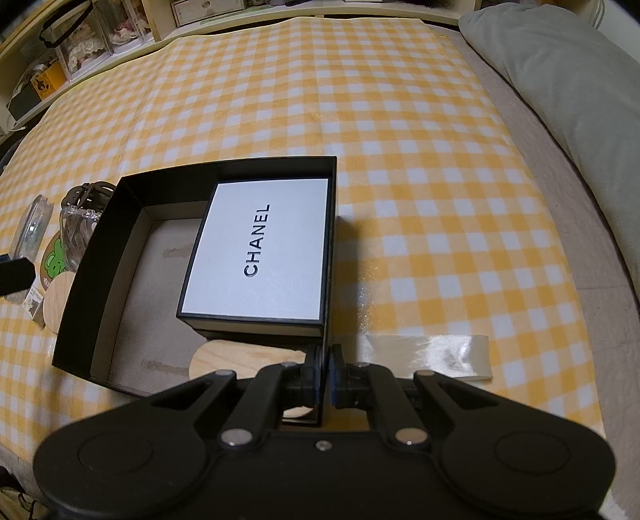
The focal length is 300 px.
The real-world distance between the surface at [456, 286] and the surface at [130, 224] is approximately 11.4 in.
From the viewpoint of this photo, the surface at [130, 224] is 8.9 in away.
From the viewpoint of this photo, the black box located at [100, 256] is 7.5 in away.
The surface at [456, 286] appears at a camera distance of 8.8 in.
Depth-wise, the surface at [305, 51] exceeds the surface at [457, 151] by 3.4 in.
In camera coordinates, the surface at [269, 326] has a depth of 6.5 in.
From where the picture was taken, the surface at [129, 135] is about 12.8 in away.
